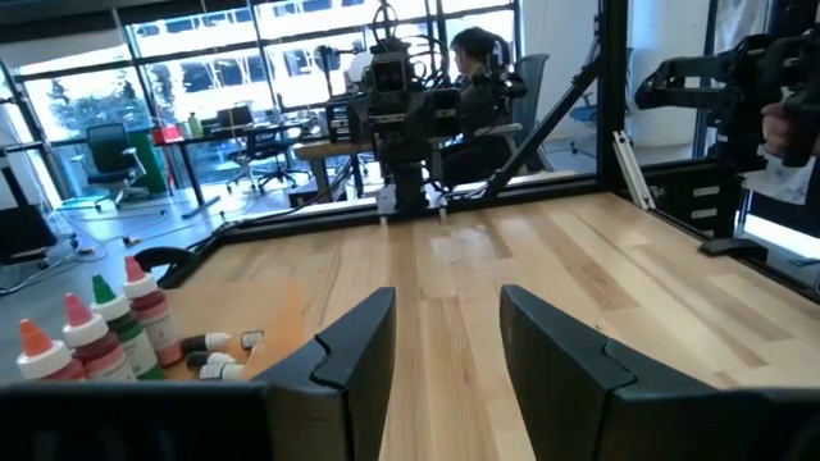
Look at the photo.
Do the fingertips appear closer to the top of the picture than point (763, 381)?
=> yes
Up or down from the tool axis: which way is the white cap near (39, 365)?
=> down
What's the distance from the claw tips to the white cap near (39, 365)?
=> 331 millimeters
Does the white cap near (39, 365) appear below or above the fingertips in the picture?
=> below
